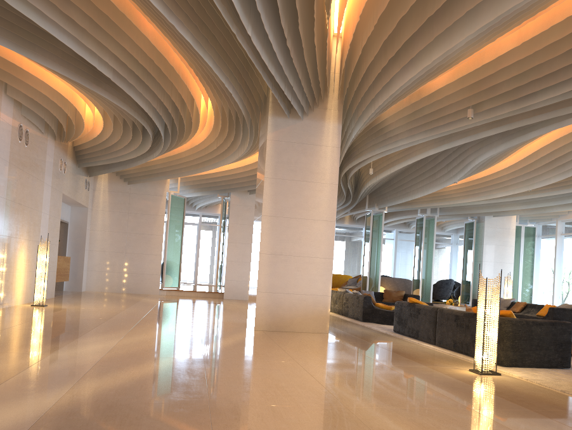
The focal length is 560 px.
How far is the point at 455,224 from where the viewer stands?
2485 centimetres

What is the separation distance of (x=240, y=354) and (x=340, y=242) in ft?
69.4

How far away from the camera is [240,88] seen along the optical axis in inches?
341

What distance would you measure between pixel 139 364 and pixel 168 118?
21.4ft

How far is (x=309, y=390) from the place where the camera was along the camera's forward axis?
14.8 ft

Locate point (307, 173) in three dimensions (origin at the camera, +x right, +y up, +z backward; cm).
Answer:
(37, 69, -944)

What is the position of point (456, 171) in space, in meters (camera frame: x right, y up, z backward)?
(4.02, 1.02, -13.25)

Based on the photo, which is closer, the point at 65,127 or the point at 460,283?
the point at 65,127

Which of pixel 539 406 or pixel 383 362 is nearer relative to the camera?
pixel 539 406

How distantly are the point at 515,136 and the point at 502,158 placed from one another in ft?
11.1

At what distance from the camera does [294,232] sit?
9306 millimetres

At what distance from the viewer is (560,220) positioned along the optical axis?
19.9 metres

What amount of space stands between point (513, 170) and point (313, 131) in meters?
6.67

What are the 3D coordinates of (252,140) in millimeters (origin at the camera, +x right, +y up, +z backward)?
(-698, 1543, -11864)

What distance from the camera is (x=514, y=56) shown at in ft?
23.9

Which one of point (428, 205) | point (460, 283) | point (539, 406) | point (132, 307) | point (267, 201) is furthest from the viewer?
point (460, 283)

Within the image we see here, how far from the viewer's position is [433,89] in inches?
349

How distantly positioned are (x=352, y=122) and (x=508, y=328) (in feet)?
16.0

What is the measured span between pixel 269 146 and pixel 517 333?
16.0ft

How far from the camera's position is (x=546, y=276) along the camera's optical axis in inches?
808

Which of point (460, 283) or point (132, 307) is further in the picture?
point (460, 283)

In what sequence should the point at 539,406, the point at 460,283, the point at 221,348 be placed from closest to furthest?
the point at 539,406 → the point at 221,348 → the point at 460,283

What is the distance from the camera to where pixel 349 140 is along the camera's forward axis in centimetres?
1098
